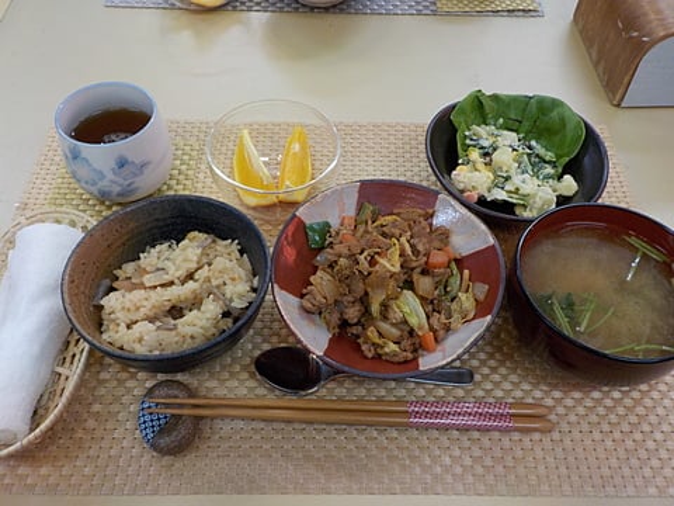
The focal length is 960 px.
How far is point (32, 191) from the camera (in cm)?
66.6
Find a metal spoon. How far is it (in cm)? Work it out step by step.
Pixel: (316, 371)
Endpoints: (257, 368), (471, 380)
Size in pixels = sqrt((471 - 257)**2 + (380 - 368)**2) = 214 px
Physical size ~ 12.6 cm
Depth = focal length * physical size / size in pixels = 960 * 12.6 / 214 = 56.5 cm
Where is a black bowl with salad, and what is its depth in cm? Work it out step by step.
Pixel: (516, 155)
Endpoints: (426, 142), (608, 169)
Size in pixels = sqrt((608 - 426)**2 + (169 - 142)**2) = 184 px
Physical size ~ 12.8 cm
Depth = focal length * physical size / size in pixels = 960 * 12.8 / 184 = 66.8 cm
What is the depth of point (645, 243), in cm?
58.7
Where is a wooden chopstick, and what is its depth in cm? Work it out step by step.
Pixel: (369, 412)
Endpoints: (148, 406), (549, 420)
Size in pixels = sqrt((549 - 148)**2 + (420 - 406)**2) = 401 px
Physical size ~ 23.0 cm
Depth = focal length * physical size / size in pixels = 960 * 23.0 / 401 = 55.1 cm
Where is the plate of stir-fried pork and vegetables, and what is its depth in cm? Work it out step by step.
Pixel: (388, 279)
Endpoints: (273, 267), (503, 287)
Size in pixels = sqrt((503 - 273)**2 + (287 - 267)**2) = 231 px
Physical size ~ 13.9 cm
Depth = focal length * physical size / size in pixels = 960 * 13.9 / 231 = 57.8 cm
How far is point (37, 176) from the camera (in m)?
0.677
